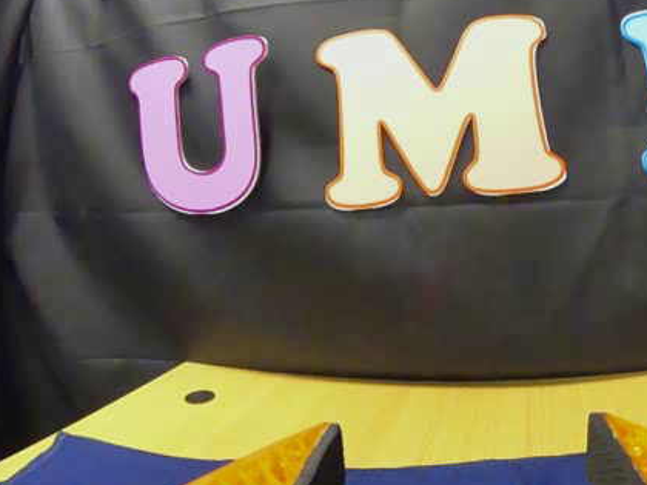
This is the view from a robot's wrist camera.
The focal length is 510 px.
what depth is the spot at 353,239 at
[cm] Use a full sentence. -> The distance from the camera to the spot at 353,239 comes out to 78.8 centimeters.
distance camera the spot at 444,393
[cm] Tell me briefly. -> The spot at 444,393 is at a depth of 75.1 centimeters.
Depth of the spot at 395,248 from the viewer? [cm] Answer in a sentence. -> Along the camera's viewing axis, the spot at 395,248 is 76.8 centimeters out.
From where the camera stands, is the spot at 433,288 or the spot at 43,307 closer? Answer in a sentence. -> Out of the spot at 433,288 and the spot at 43,307, closest to the camera is the spot at 433,288.
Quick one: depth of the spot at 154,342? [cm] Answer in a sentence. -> Seen from the camera, the spot at 154,342 lies at a depth of 96.5 centimeters.
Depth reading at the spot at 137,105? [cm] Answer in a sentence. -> The image puts the spot at 137,105 at a depth of 91.7 centimeters.
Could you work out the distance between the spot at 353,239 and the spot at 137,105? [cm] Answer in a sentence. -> From the spot at 353,239 to the spot at 137,105 it is 53.7 centimeters.
